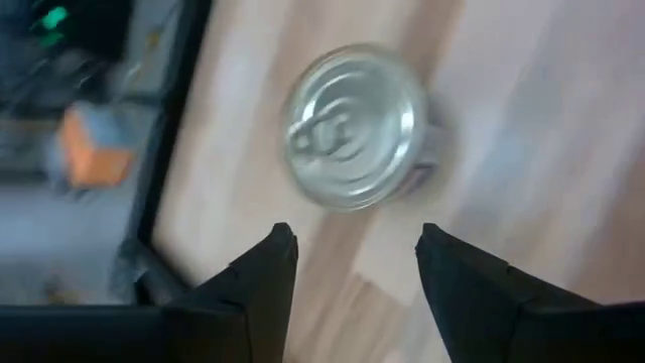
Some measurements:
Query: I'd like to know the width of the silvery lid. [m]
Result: 0.076 metres
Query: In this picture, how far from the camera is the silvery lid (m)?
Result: 0.164 metres
